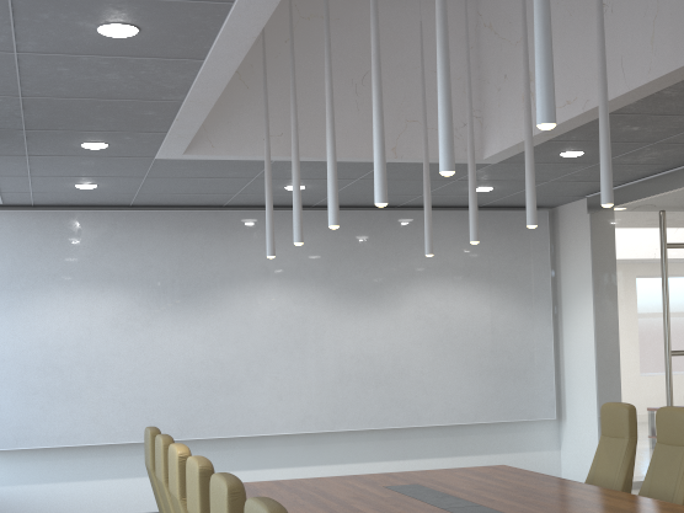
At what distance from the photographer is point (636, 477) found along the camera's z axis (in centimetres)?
1119

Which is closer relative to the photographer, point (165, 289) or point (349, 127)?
point (349, 127)

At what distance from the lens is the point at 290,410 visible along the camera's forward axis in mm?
11945

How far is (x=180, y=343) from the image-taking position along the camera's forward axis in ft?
38.4

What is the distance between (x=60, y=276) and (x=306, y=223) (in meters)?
2.71

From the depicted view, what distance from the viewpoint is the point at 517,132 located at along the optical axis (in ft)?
29.1

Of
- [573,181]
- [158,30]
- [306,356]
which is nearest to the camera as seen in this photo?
[158,30]

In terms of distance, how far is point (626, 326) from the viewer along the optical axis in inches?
449

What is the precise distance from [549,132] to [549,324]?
15.8 feet

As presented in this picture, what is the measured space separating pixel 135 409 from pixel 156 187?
8.15 ft

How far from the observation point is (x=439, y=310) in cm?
1250

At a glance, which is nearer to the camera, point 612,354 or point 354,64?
point 354,64

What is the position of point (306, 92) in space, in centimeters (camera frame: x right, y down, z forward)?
(-29, -135, 920)

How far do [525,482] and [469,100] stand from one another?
9.26 feet

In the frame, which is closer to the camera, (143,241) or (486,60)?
(486,60)

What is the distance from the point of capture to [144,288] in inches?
459

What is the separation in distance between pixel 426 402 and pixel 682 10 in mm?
6667

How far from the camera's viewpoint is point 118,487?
457 inches

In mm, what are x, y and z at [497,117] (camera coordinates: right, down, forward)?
(1309, -1163, 9250)

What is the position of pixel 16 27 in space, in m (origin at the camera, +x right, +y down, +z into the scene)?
(-1.59, -1.11, 5.46)

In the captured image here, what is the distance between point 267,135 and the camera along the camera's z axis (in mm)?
8749

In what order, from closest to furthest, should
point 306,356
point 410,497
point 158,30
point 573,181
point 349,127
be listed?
1. point 158,30
2. point 410,497
3. point 349,127
4. point 573,181
5. point 306,356

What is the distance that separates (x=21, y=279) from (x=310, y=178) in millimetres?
3313
